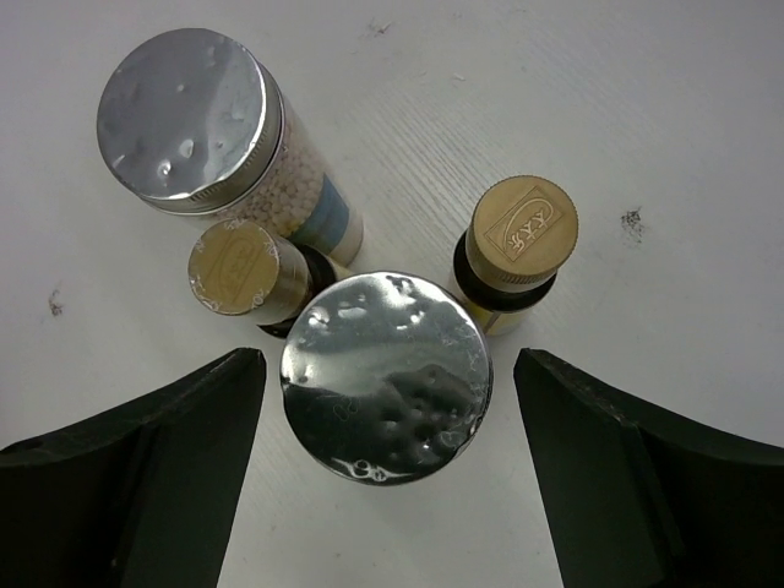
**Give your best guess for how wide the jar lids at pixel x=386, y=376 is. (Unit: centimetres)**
Looks like 5.6cm.

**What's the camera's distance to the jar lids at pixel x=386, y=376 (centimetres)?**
The camera is 12.7cm from the jar lids at pixel x=386, y=376.

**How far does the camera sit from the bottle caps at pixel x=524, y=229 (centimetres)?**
The camera is 12.5cm from the bottle caps at pixel x=524, y=229.

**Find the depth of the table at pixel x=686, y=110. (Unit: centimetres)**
About 27.1cm from the camera.

